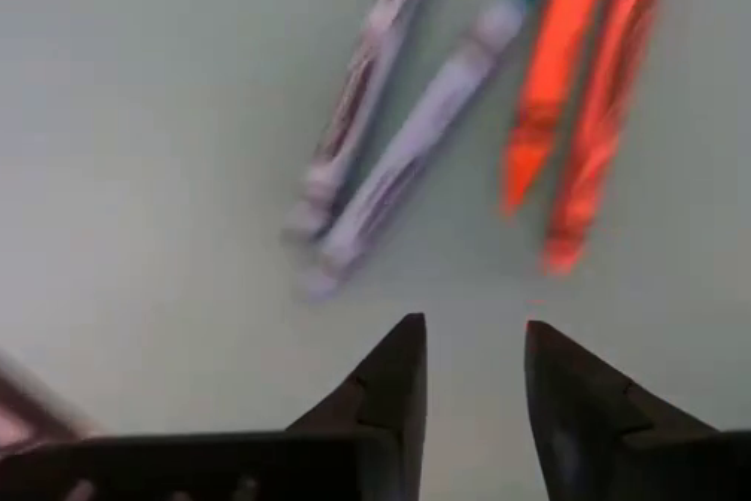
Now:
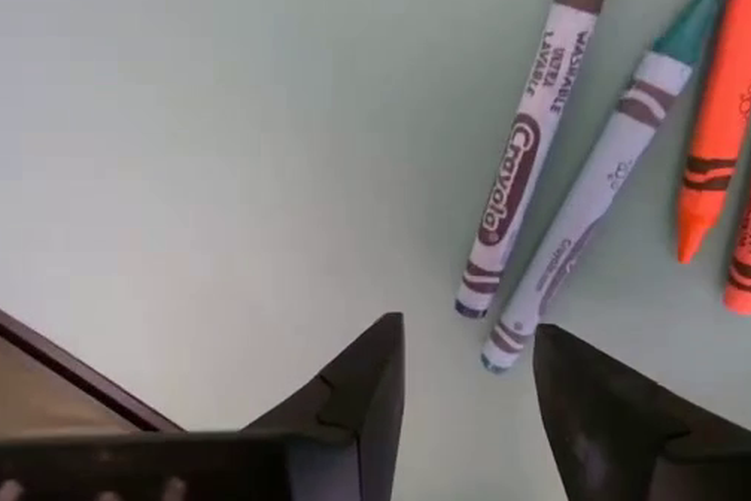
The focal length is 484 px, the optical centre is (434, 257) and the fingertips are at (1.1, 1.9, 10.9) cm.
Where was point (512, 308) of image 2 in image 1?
[339, 233]
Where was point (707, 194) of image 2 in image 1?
[534, 139]
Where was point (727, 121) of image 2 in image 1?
[556, 64]
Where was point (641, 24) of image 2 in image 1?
out of view
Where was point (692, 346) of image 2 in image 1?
[517, 299]
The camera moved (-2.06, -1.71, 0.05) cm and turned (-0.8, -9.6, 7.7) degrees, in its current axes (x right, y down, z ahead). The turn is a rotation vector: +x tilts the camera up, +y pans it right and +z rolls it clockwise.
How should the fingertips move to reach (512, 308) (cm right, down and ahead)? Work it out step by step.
In image 1: (339, 233)
Lens distortion: small
Corrected for the turn = (339, 233) rotated by (0.8, 9.6, -7.7) degrees = (418, 234)
Disparity in x = 418 - 512 = -94 px
Pixels from centre = 418 - 434 = -16 px
Depth = (focal length · move right - pixels from centre · move ahead) / disparity = (484 · (-2.06) - (-16) · 0.05) / (-94) = (-997.04 - (-0.8)) / (-94) = -996.24 / (-94) = 10.6 cm
Right of the camera = (x - centre x) · depth / focal length = (512 - 434) · 10.6 / 484 = 1.7 cm
Down from the camera = (y - centre y) · depth / focal length = (308 - 257) · 10.6 / 484 = 1.1 cm
From the fingertips = (right, down, depth) - fingertips = (1.7, 1.1, 10.6) - (1.1, 1.9, 10.9) = (0.6, -0.8, -0.3) cm
Is that point where the fingertips would close? yes
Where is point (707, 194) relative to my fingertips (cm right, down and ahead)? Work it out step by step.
In image 1: (534, 139)
Lens distortion: small
Corrected for the turn = (534, 139) rotated by (0.8, 9.6, -7.7) degrees = (604, 107)
Disparity in x = 604 - 707 = -103 px
Pixels from centre = 604 - 434 = 170 px
Depth = (focal length · move right - pixels from centre · move ahead) / disparity = (484 · (-2.06) - 170 · 0.05) / (-103) = (-997.04 - 8.5) / (-103) = -1005.54 / (-103) = 9.8 cm
Right of the camera = (x - centre x) · depth / focal length = (707 - 434) · 9.8 / 484 = 5.5 cm
Down from the camera = (y - centre y) · depth / focal length = (194 - 257) · 9.8 / 484 = -1.3 cm
From the fingertips = (right, down, depth) - fingertips = (5.5, -1.3, 9.8) - (1.1, 1.9, 10.9) = (4.4, -3.2, -1.1) cm
Is that point where the fingertips would close? no
